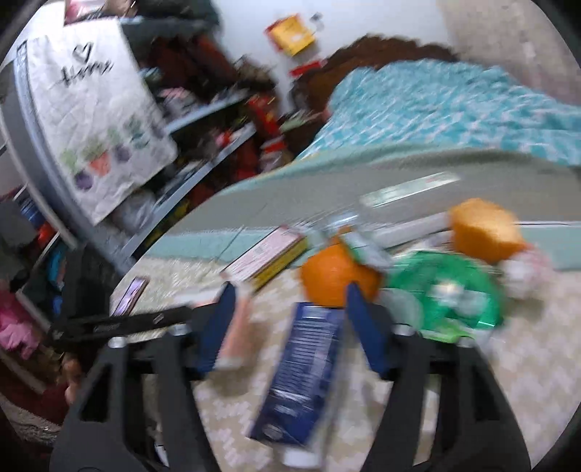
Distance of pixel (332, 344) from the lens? 14.4 cm
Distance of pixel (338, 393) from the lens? 15.0 cm
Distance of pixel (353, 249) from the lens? 18.9 cm
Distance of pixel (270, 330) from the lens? 23.1 cm
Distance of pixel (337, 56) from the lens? 161.3 cm
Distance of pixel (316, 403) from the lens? 11.1 cm
